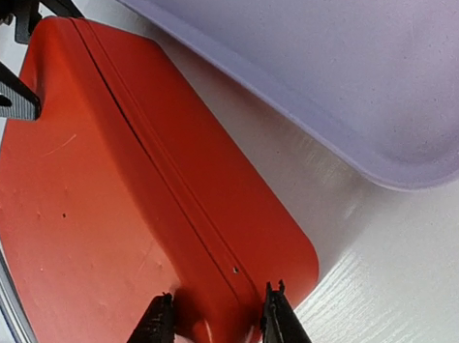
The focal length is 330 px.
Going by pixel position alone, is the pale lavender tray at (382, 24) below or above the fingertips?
above
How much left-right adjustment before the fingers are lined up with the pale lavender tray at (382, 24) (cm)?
6.8 right
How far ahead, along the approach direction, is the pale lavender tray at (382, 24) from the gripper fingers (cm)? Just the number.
6.7
